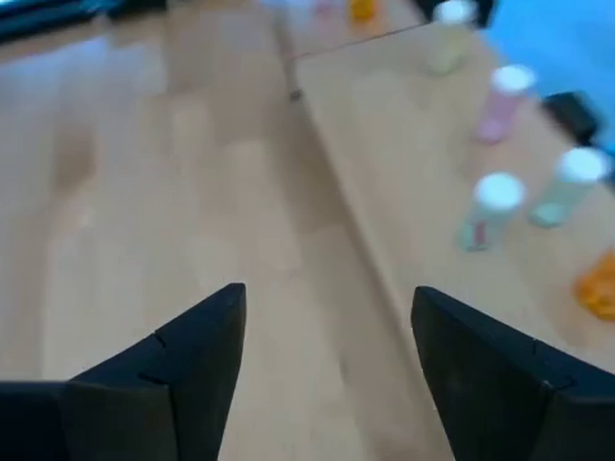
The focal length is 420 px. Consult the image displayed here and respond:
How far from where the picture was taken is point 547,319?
283mm

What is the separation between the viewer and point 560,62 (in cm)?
163.7

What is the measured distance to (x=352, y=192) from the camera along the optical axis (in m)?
0.346

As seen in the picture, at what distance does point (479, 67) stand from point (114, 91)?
1.369ft

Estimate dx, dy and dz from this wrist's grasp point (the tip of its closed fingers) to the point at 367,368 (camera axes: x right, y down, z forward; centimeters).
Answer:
(3.9, 8.5, 20.8)

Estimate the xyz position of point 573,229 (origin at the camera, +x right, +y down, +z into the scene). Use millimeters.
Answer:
(198, 0, 314)

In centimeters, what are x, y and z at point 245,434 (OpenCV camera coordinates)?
(-4.6, 14.9, 29.9)

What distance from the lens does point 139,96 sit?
1.627ft

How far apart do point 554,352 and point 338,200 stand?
332 millimetres

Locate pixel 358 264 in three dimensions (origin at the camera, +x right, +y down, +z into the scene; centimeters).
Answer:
(4.3, 3.0, 36.2)

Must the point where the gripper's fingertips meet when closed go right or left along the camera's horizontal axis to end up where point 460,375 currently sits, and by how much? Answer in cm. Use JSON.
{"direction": "right", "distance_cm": 2.4}

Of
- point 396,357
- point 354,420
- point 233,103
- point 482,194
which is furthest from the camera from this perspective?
point 233,103

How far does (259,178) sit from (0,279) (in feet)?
0.868

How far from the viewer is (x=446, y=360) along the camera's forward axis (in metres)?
0.087

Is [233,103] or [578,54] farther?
[578,54]

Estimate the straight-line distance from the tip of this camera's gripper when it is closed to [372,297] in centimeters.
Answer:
24.3

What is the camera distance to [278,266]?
1.201ft

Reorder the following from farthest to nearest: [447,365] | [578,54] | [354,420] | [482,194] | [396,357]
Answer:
[578,54] → [396,357] → [354,420] → [482,194] → [447,365]

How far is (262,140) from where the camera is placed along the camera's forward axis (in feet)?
1.457

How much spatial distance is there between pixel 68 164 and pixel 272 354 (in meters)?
0.315

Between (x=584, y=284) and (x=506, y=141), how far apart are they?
0.139 meters

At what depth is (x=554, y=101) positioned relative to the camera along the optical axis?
36.6cm

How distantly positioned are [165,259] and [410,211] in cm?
22.1

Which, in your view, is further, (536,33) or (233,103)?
(536,33)

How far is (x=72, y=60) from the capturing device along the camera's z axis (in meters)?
0.545

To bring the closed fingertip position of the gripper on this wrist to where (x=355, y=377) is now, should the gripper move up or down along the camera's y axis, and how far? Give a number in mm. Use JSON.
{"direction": "down", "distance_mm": 91}

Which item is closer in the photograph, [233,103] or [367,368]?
[367,368]
